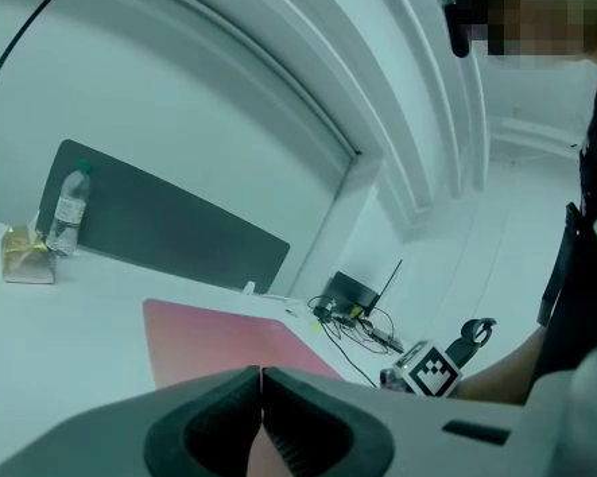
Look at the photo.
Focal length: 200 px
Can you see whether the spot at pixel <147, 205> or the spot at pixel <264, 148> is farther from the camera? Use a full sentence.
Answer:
Given the spot at pixel <147, 205> and the spot at pixel <264, 148>, the farther one from the lens is the spot at pixel <264, 148>.
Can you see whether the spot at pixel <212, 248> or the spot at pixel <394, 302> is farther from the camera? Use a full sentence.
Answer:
Given the spot at pixel <212, 248> and the spot at pixel <394, 302>, the farther one from the lens is the spot at pixel <394, 302>.
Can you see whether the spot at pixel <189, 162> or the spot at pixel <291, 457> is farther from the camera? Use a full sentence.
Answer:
Given the spot at pixel <189, 162> and the spot at pixel <291, 457>, the farther one from the lens is the spot at pixel <189, 162>.
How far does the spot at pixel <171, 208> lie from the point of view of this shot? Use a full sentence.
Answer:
The z-distance from the camera to the spot at pixel <171, 208> is 49.1 cm.
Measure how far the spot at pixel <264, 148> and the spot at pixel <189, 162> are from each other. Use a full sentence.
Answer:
The estimated distance from the spot at pixel <189, 162> to the spot at pixel <264, 148> is 36.9 cm.
